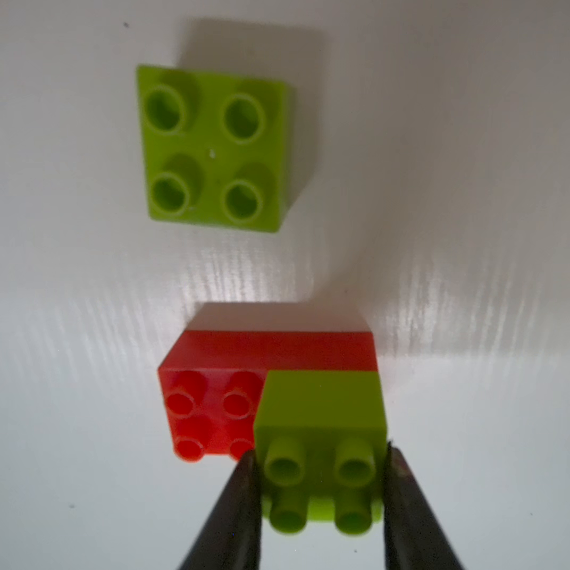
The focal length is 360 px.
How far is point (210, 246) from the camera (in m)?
0.109
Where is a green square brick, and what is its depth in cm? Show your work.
Pixel: (214, 120)
Endpoints: (143, 142), (288, 157)
Apparent span = sqrt((288 - 143)**2 + (157 - 142)**2) = 146 px
Real span ~ 3.3 cm
Distance from the camera = focal length * real span / apparent span = 360 * 3.3 / 146 = 8.1 cm
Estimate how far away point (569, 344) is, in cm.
12.0
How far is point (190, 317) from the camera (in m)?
0.117
